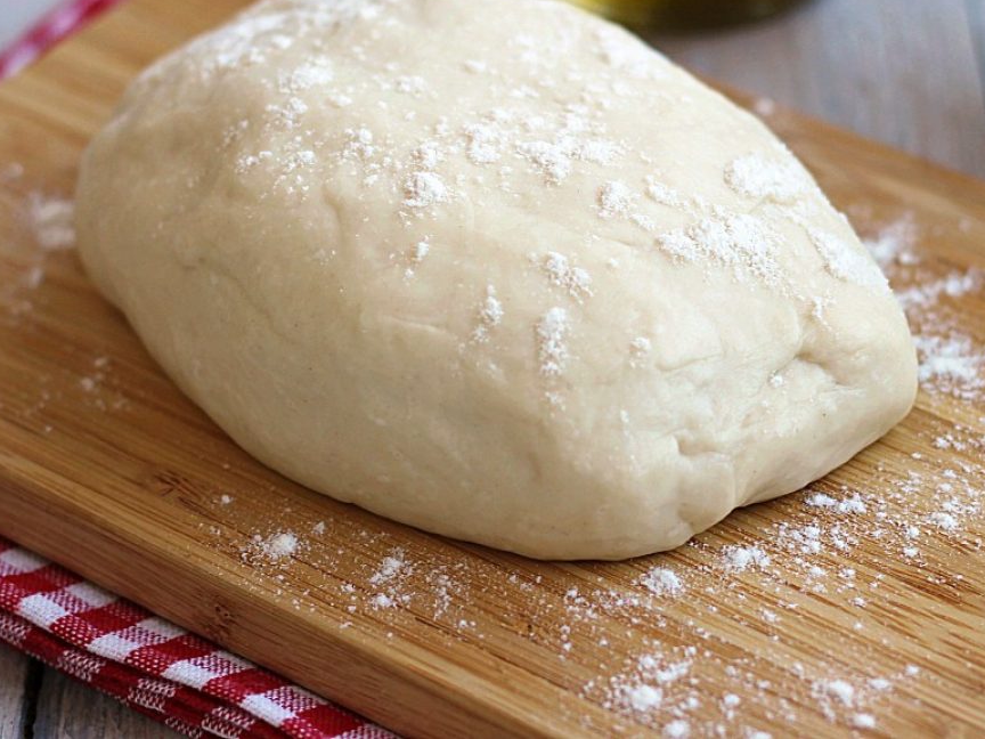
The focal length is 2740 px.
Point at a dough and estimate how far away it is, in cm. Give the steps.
Location: (487, 267)
Edges: (90, 144), (904, 404)
Apparent span = sqrt((904 - 90)^2 + (404 - 144)^2) = 855 px
Real span: about 17.0 cm
Distance = focal length * real span / apparent span = 2740 * 17.0 / 855 = 54.5 cm
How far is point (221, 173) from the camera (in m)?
0.561
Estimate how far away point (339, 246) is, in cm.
54.0
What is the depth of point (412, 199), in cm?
54.3
